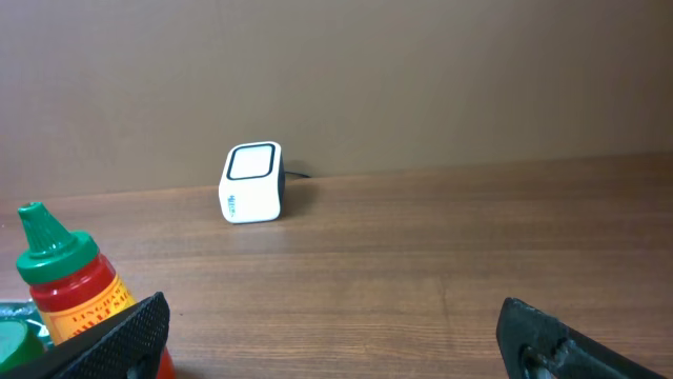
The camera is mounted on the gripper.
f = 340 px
Point (598, 30) — depth?
Answer:
About 0.498 meters
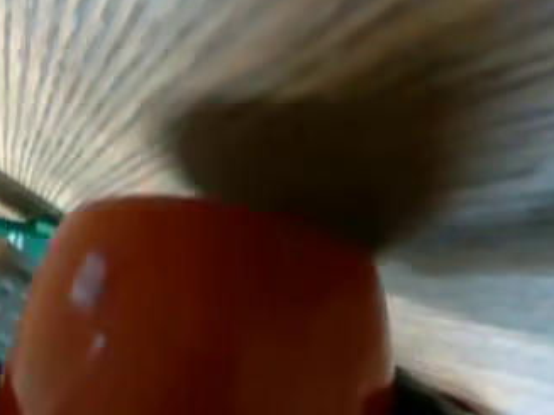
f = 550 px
Point (365, 253) — depth?
Answer:
About 0.090 meters
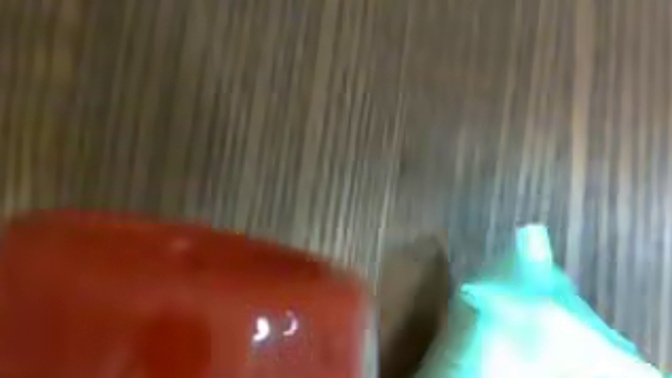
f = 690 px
Point (651, 332) — depth?
Answer:
About 0.189 meters
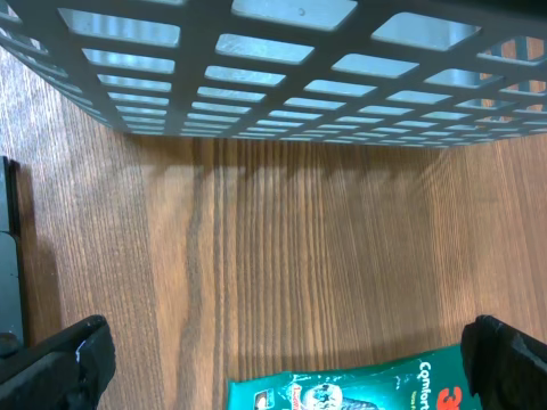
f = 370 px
Point (525, 287) — depth?
Answer:
About 0.412 meters
